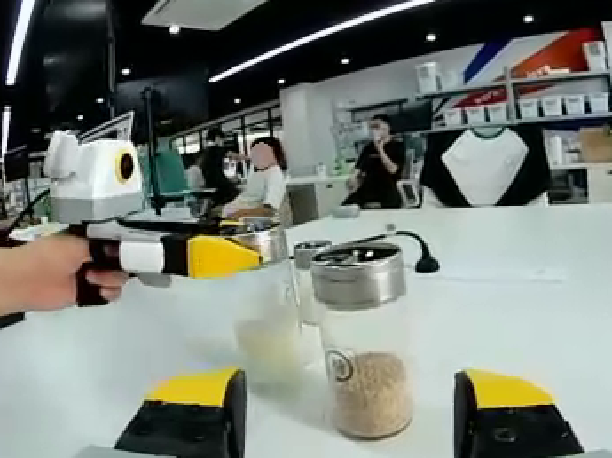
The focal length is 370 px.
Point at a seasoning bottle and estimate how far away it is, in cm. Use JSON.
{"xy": [359, 277], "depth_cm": 19.1}
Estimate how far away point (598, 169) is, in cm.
230.1
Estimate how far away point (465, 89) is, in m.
4.96
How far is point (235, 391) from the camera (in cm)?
9.4
